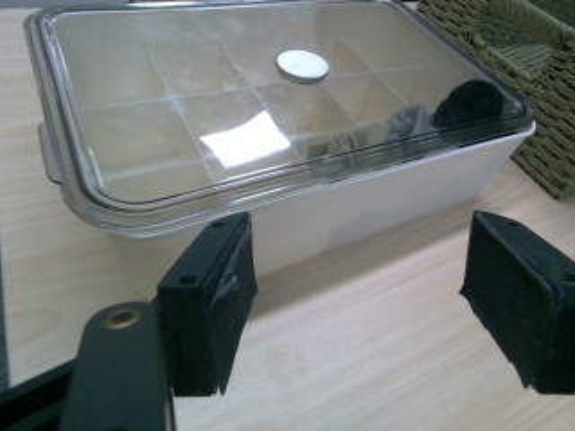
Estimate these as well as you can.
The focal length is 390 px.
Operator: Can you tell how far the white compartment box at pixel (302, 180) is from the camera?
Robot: Roughly 7.6 inches
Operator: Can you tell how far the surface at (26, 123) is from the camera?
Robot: Roughly 12.1 inches
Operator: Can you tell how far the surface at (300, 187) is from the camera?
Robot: Roughly 7.5 inches
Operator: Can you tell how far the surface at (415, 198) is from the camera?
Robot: Roughly 10.1 inches
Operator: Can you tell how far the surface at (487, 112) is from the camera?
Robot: Roughly 10.6 inches
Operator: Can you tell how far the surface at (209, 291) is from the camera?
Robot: Roughly 2.9 inches
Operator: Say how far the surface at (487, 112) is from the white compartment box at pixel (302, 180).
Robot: Roughly 6.6 inches
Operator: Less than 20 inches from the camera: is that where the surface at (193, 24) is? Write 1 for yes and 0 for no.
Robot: 1
